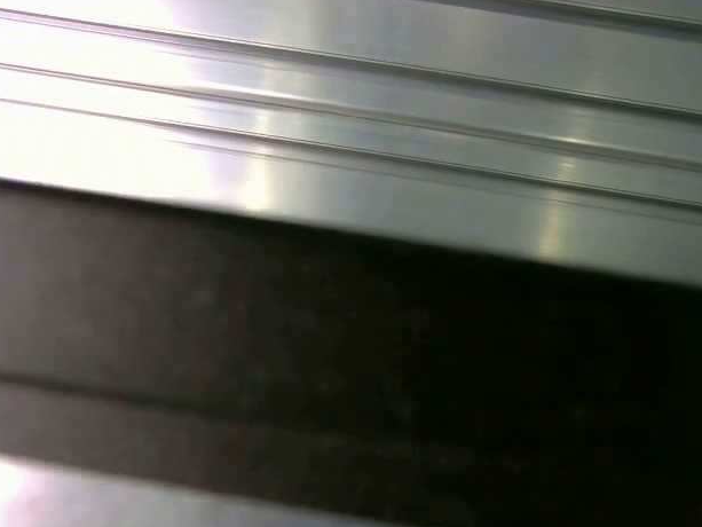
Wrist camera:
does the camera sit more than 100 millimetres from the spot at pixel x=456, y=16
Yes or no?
yes
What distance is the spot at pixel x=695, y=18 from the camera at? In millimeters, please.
Estimated at 183 millimetres.
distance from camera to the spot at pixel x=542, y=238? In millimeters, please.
Roughly 182 millimetres.
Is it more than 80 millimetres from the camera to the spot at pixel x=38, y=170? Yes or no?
yes
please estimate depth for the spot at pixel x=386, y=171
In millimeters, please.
188 millimetres.
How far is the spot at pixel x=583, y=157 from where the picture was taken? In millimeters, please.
185 millimetres, roughly.
